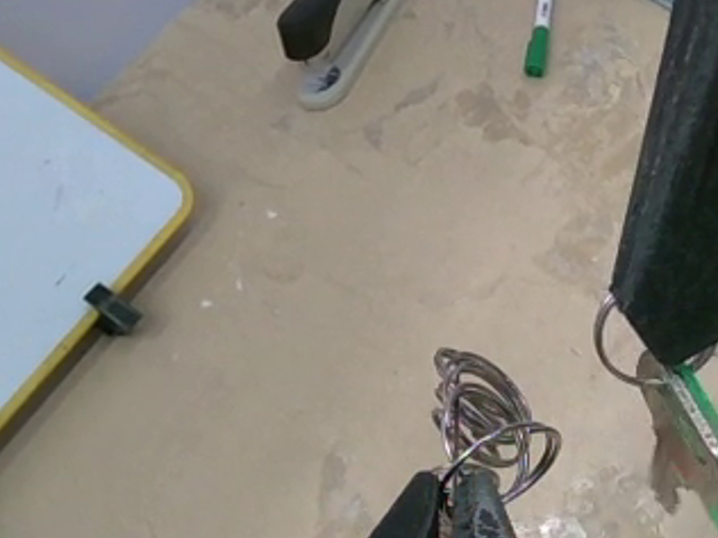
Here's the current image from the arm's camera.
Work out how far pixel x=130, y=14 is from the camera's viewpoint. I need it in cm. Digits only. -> 73.7
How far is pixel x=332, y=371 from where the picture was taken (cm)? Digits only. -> 47.9
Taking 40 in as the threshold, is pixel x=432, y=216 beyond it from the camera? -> no
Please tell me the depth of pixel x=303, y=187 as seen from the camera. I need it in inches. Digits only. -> 22.8
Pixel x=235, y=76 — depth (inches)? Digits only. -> 26.8
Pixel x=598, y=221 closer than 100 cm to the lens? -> yes
